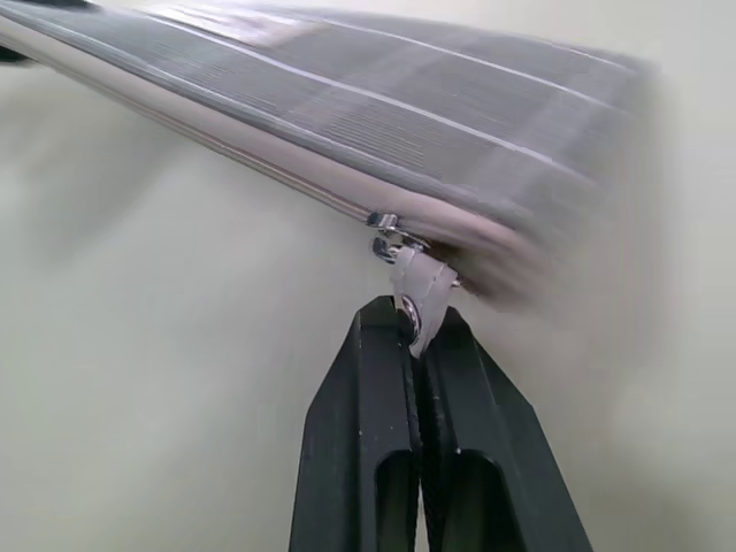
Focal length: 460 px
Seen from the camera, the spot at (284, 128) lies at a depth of 96 mm.
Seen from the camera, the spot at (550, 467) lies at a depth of 60 mm.
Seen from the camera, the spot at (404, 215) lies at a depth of 80 mm.
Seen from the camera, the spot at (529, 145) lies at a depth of 104 mm.
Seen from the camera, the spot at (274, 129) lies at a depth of 96 mm.
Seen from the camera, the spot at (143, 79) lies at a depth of 113 mm.
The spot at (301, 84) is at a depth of 114 mm.
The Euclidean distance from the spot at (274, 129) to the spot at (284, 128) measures 2 mm.
